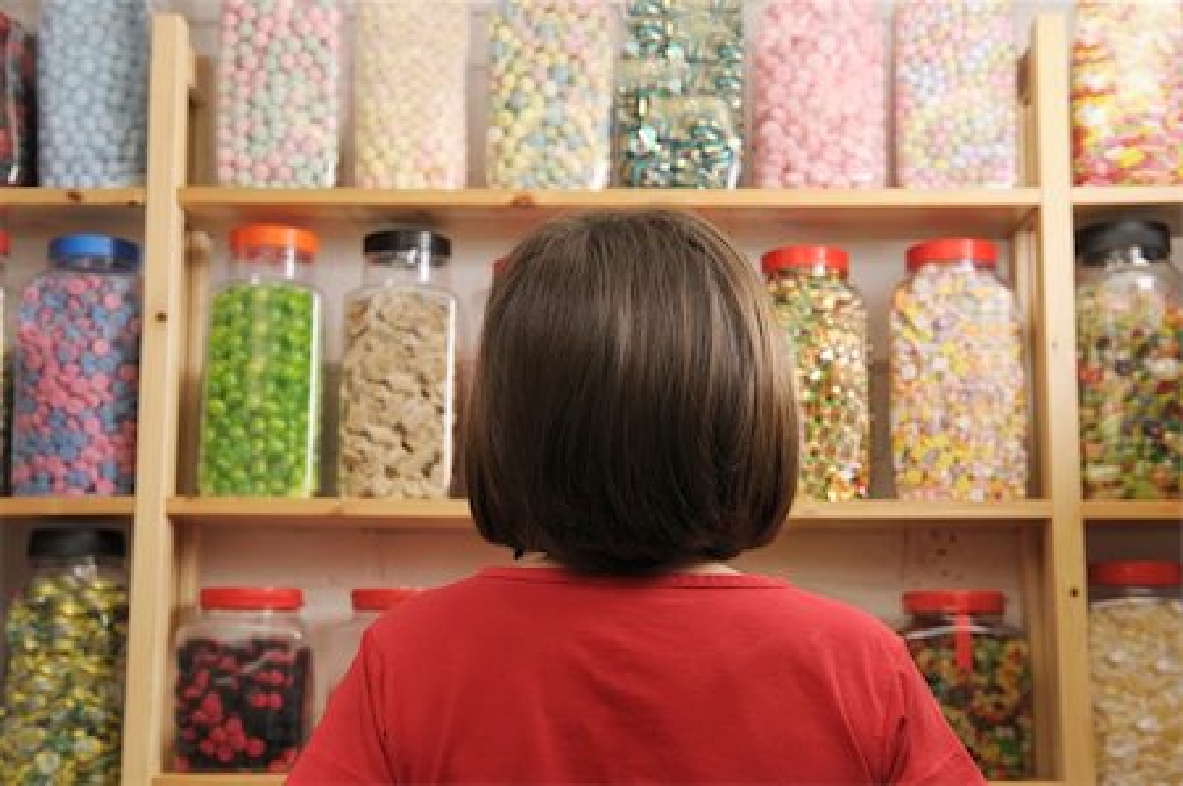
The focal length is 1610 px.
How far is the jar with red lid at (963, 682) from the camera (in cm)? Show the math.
Edge pixels: (934, 588), (1030, 775)
Actual size ≈ 21.3 cm
Size in pixels = √((1030 - 934)² + (775 - 588)²) = 210 px
Depth = focal length × actual size / size in pixels = 1610 × 21.3 / 210 = 163.3 cm
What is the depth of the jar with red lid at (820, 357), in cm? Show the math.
Edge pixels: (806, 244), (849, 500)
Actual size ≈ 26.9 cm
Size in pixels = √((849 - 806)² + (500 - 244)²) = 260 px
Depth = focal length × actual size / size in pixels = 1610 × 26.9 / 260 = 166.6 cm
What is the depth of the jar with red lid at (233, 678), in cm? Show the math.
Edge pixels: (239, 585), (239, 772)
Actual size ≈ 18.9 cm
Size in pixels = 772 - 585 = 187 px
Depth = focal length × actual size / size in pixels = 1610 × 18.9 / 187 = 162.7 cm
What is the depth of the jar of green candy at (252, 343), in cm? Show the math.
Edge pixels: (271, 223), (257, 496)
Actual size ≈ 28.6 cm
Size in pixels = √((271 - 257)² + (496 - 223)²) = 273 px
Depth = focal length × actual size / size in pixels = 1610 × 28.6 / 273 = 168.7 cm
